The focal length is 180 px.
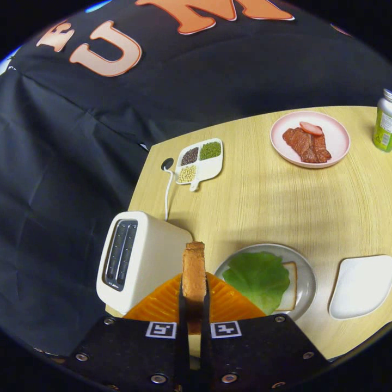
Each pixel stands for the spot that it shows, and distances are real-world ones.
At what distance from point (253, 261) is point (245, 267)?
0.018 m

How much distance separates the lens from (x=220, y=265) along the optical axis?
307mm

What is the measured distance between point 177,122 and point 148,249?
0.724 metres

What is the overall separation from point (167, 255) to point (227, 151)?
1.155ft

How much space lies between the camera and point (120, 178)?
3.118 ft

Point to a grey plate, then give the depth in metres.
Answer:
[307, 278], 0.223 metres

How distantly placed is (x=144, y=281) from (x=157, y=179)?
0.426 m

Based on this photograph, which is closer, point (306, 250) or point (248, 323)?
point (248, 323)

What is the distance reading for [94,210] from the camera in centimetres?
83.4

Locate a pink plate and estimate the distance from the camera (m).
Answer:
[334, 143], 0.306 m

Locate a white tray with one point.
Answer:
[361, 285]

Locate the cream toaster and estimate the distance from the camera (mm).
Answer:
[138, 258], 249 mm

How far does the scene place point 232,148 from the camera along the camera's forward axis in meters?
0.486

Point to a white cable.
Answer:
(167, 190)

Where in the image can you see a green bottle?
[386,122]

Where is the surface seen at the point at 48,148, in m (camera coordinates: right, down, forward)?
(-0.754, -0.293, 0.653)

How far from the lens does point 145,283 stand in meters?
0.245

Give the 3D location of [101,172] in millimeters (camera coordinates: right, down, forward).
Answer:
(-521, -154, 878)

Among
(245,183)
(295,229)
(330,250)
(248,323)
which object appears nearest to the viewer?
(248,323)

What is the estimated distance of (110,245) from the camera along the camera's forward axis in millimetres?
311

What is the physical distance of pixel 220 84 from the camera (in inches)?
19.16

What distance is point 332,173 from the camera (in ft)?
0.957

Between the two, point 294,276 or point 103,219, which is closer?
point 294,276
